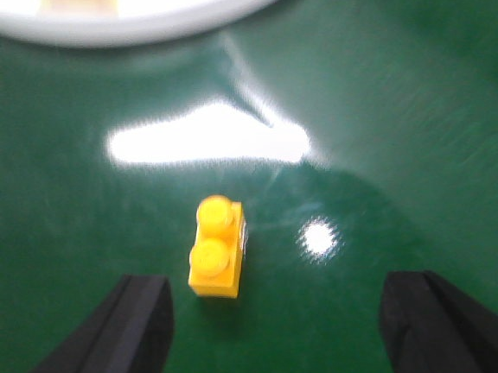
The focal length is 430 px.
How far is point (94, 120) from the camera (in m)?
0.403
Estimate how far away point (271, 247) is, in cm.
34.4
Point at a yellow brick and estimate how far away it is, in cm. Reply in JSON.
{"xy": [218, 250], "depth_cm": 28.6}
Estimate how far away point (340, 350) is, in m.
0.308
